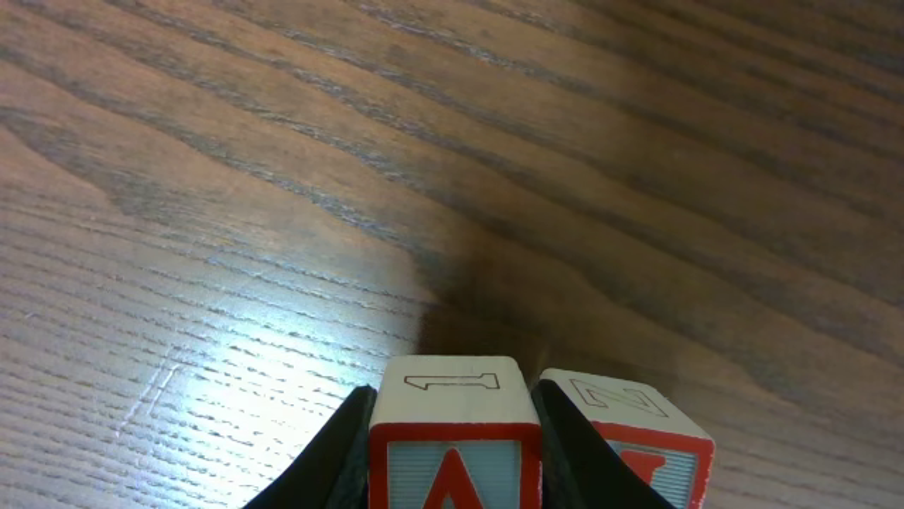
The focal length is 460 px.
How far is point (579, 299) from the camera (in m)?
0.119
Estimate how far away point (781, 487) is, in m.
0.124
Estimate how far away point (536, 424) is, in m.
0.079
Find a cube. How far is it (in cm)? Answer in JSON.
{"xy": [456, 439], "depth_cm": 8.0}
